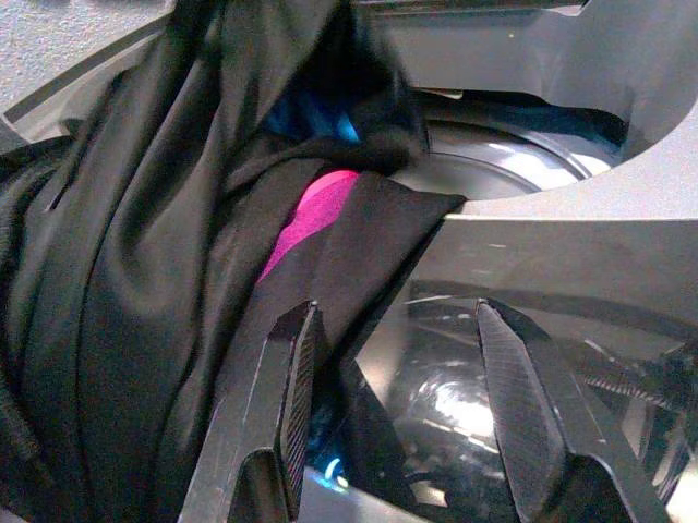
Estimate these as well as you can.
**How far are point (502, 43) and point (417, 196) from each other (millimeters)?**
about 285 millimeters

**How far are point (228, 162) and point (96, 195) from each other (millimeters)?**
about 43 millimeters

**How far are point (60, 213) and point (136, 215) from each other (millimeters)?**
about 31 millimeters

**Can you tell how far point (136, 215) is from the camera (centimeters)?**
about 13.8 centimeters

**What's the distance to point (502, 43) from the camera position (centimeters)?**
about 35.1 centimeters

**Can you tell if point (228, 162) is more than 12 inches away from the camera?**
no

